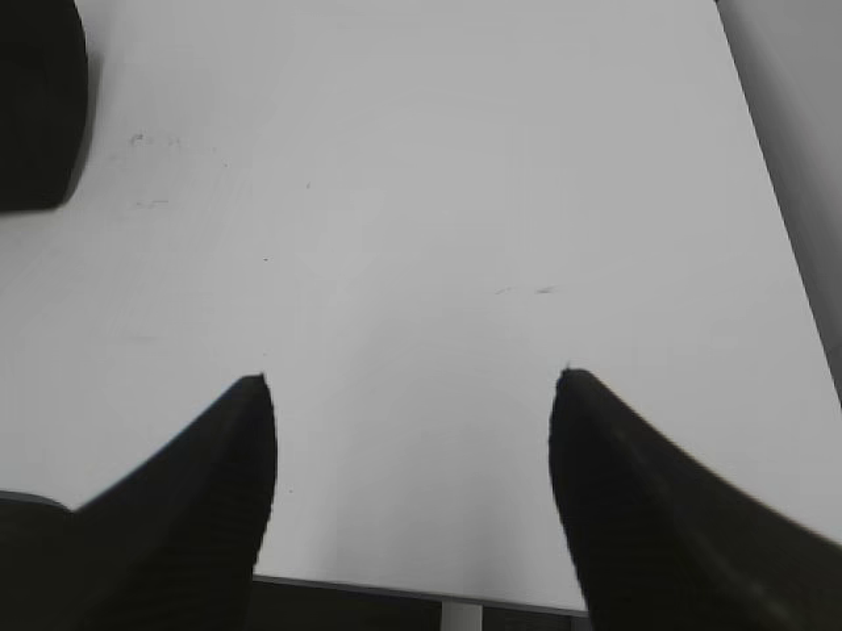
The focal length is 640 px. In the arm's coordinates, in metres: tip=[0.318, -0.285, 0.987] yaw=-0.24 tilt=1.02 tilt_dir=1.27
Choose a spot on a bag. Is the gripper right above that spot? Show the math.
Bag: at (40, 105)
Going straight down, the gripper lands at: (368, 599)
Gap right in the image ≈ -0.176 m
Gap up in the image ≈ 0.219 m
Image right, in the arm's axes = (cos(yaw), sin(yaw)) = (cos(-0.24), sin(-0.24)) = (0.971, -0.238)
Image up, in the arm's axes = (-sin(yaw), cos(yaw)) = (0.238, 0.971)
Move = gap right × image right + gap up × image up = -0.176 × (0.971, -0.238) + 0.219 × (0.238, 0.971) = (-0.119, 0.255) m
Goal = tip + move = (0.318, -0.285) + (-0.119, 0.255) = (0.199, -0.030) m
Length of the move = √((-0.119)² + 0.255²) = 0.281 m
Lined up (within 0.02 m)? 0.281 ≥ 0.02, so no
